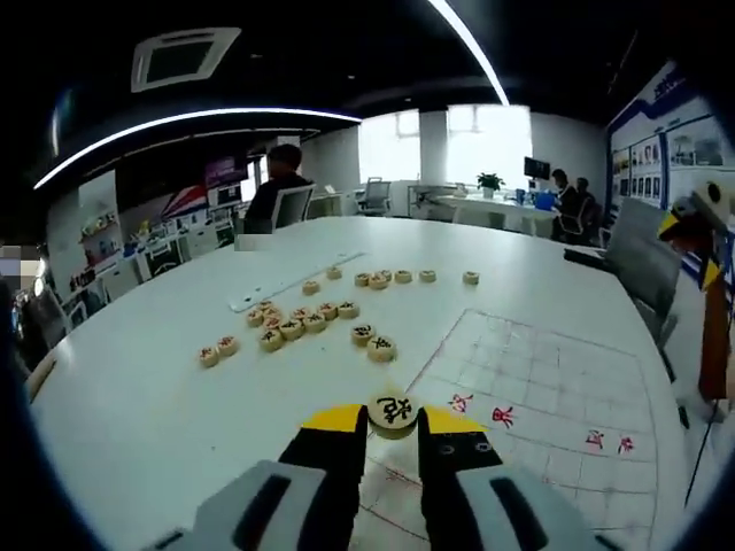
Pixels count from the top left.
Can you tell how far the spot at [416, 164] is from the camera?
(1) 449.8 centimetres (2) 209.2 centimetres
1
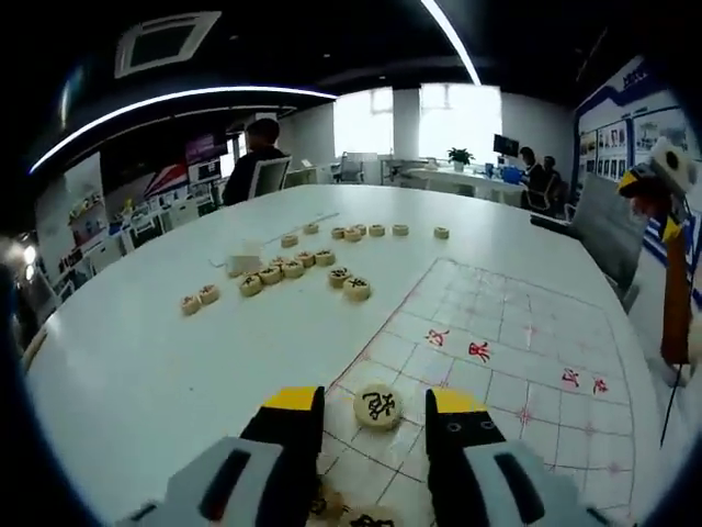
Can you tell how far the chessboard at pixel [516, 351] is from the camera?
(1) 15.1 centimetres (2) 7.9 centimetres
1
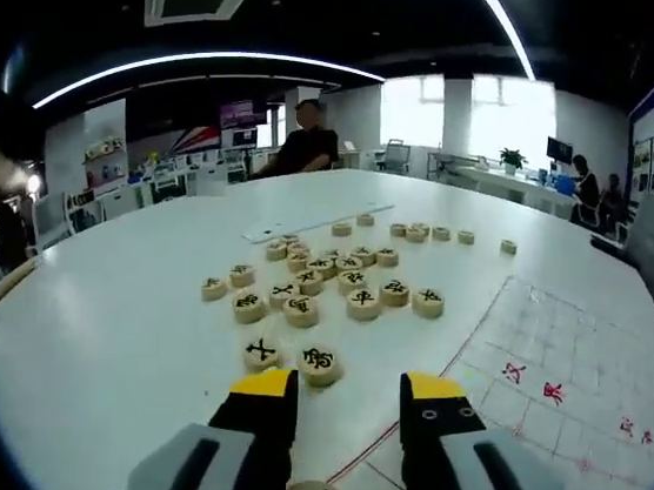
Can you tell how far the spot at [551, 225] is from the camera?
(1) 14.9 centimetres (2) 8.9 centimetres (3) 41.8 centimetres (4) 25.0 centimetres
3
